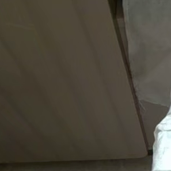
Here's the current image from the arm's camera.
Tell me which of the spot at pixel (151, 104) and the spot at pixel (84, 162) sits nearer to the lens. The spot at pixel (151, 104).
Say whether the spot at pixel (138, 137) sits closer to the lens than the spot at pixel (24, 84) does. Nope.
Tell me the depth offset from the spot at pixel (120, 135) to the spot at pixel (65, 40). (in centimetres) Approx. -20.0 centimetres.
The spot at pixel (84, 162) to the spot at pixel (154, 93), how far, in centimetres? Approx. 32.4 centimetres.
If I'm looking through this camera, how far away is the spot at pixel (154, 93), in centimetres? Approx. 49.5 centimetres.
